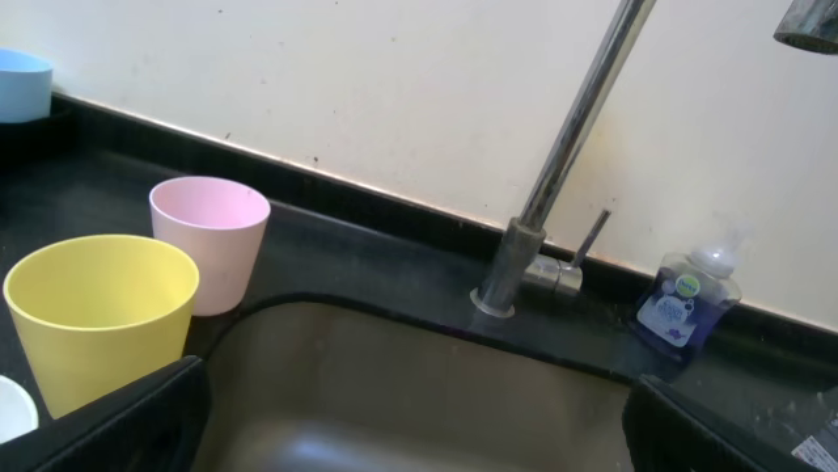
Along the camera's left-right direction, which way would the pink cup at (210,243) have to move to get farther from the soap bottle at (681,308): right or left?
Left
Of two statements, 'the faucet is left of the centre' and 'the faucet is right of the centre', which is true, the second or the first?
The second
In top-left-origin pixel coordinates, would checking whether the y of the yellow cup at (102,315) exceeds the y of the faucet return true?
Yes
To push the soap bottle at (681,308) away from the yellow cup at (102,315), should I put my hand on the right or left side of the soap bottle at (681,308), as seen from the camera?
Left
If the faucet is pushed straight away from the yellow cup at (102,315), which way does the faucet slide in the image, right or left?
Right
If the yellow cup at (102,315) and the faucet swapped places, would the yellow cup at (102,315) look smaller to the camera afterward?
Yes
